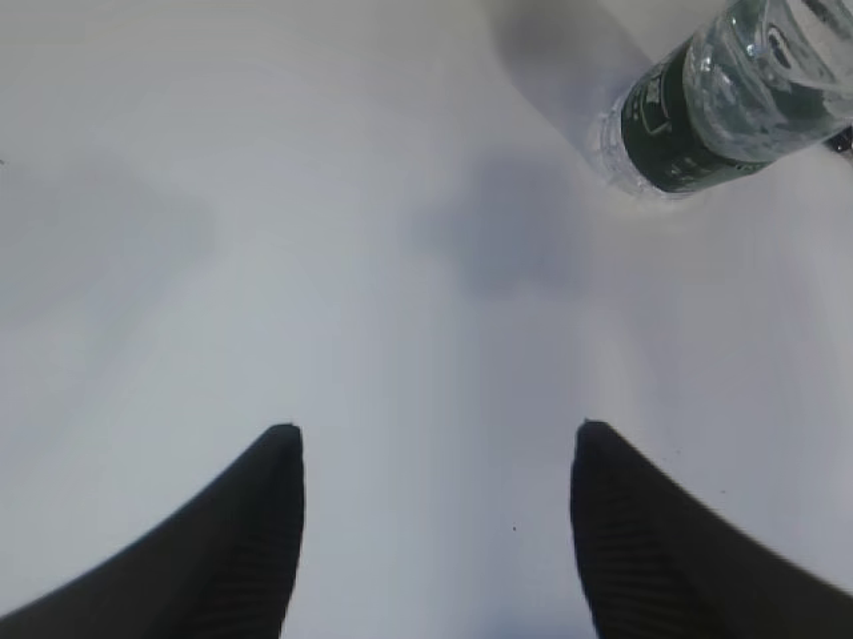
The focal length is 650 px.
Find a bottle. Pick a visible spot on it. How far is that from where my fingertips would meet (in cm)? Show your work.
Where the fingertips would meet: at (438, 470), depth ≈ 12.0 cm
Bottle: at (756, 89), depth ≈ 21.1 cm
Ahead = object depth − fingertip depth = 21.1 − 12.0 = 9.1 cm
Right of the fingertips ≈ 10.3 cm
Down from the fingertips ≈ -9.8 cm
Straight-line distance = √(ahead² + right² + down²) = √(9.1² + 10.3² + (-9.8)²) = 16.9 cm
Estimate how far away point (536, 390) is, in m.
0.296
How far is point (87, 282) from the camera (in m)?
0.276
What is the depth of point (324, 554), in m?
0.276
